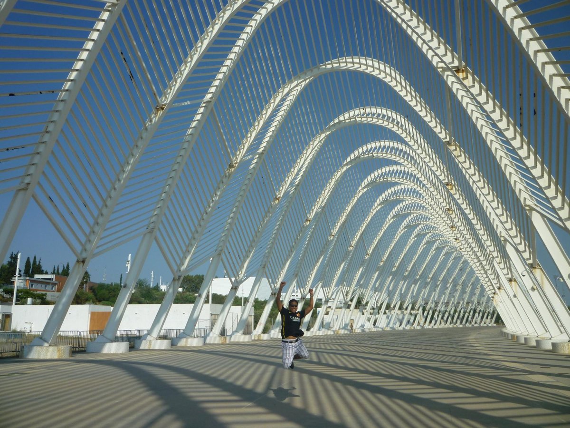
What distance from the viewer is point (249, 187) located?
24.4m

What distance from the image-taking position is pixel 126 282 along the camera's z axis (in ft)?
55.7

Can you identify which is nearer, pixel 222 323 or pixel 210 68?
pixel 210 68

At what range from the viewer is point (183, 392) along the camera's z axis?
292 inches

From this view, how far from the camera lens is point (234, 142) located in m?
22.0

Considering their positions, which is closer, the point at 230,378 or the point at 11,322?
the point at 230,378

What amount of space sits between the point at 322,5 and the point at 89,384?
53.1 ft

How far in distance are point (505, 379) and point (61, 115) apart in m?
10.1

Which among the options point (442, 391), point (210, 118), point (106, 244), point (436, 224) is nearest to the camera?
point (442, 391)

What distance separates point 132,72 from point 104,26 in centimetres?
265

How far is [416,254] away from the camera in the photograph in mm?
58750

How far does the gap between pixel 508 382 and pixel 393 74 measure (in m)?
14.9

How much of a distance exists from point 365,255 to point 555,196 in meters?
36.3

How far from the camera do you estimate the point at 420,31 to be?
550 inches

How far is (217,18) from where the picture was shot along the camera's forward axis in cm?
1636

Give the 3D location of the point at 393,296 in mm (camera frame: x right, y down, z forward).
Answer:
(12484, 9425, 62438)

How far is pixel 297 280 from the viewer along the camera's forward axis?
35.8 metres

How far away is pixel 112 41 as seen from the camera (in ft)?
44.8

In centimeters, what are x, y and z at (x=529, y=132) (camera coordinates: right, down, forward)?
(509, -170, 1131)

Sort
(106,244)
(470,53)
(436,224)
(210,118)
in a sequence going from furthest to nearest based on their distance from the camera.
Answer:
(436,224) → (210,118) → (106,244) → (470,53)

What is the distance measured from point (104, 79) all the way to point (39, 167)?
308cm

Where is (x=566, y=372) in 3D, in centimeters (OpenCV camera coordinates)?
(538, 302, 1038)

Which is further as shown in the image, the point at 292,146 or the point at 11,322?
the point at 11,322
